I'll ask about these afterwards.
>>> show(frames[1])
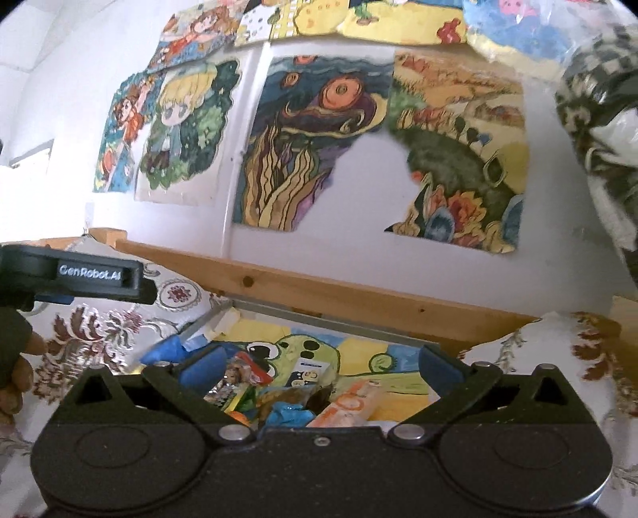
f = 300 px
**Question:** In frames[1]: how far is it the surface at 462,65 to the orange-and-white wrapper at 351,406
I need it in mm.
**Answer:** 593

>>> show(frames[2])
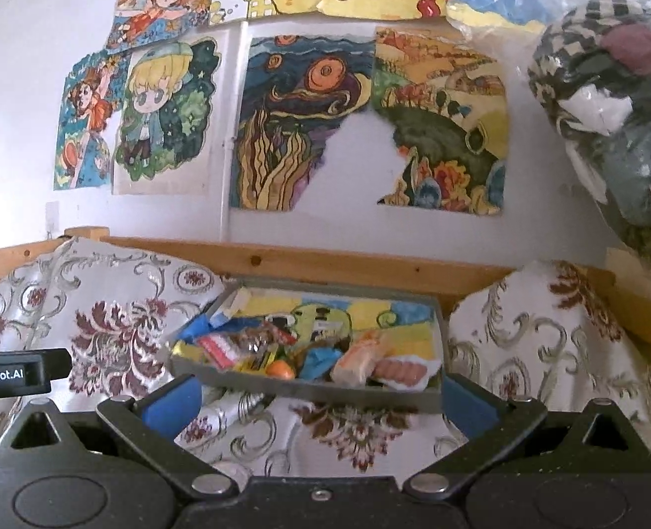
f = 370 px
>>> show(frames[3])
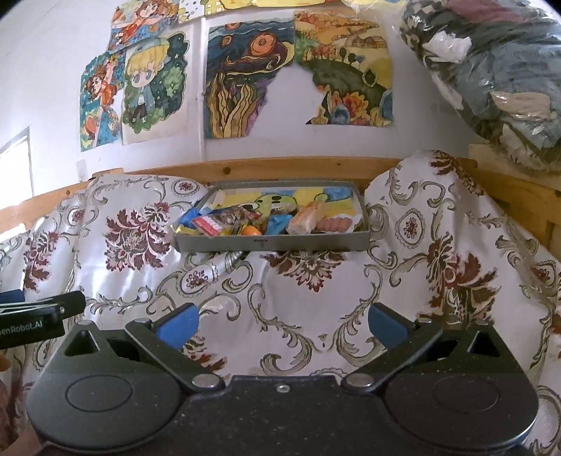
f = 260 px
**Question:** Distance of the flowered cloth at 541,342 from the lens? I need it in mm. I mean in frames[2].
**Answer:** 368

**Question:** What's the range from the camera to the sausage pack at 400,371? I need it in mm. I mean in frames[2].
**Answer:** 423

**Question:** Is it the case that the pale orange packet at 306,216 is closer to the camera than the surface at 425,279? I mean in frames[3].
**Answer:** no

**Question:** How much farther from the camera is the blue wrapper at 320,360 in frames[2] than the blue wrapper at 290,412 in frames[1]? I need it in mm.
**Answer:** 170

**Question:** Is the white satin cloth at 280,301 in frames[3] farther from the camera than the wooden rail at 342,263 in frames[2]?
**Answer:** no

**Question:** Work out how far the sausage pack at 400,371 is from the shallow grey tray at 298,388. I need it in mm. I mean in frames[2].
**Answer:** 122

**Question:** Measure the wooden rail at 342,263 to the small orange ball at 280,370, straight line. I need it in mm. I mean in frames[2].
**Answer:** 260

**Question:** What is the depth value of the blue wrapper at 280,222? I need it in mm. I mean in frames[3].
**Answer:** 466

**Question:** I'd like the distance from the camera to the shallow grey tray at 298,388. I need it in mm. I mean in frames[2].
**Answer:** 415

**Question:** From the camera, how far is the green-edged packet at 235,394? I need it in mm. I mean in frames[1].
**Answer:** 318

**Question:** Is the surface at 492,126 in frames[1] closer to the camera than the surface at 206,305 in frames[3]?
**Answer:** no

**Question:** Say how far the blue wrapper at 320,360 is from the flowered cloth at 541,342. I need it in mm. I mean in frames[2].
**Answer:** 267

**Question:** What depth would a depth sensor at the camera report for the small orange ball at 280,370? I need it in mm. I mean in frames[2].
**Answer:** 424

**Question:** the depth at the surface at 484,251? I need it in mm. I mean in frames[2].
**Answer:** 657

